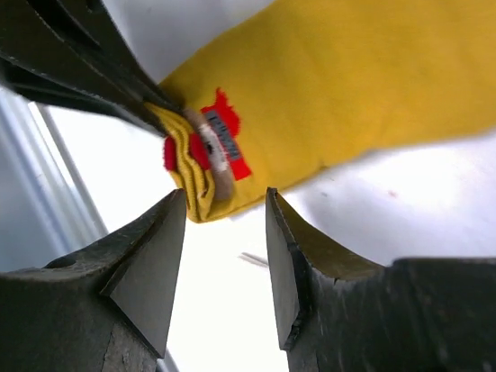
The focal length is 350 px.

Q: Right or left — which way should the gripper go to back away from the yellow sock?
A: Left.
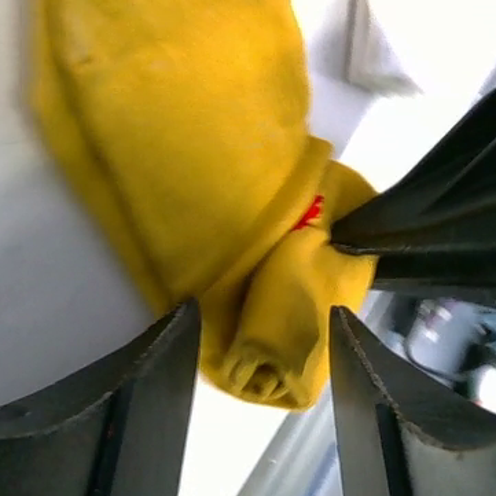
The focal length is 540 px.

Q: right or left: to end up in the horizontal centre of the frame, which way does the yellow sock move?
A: Right.
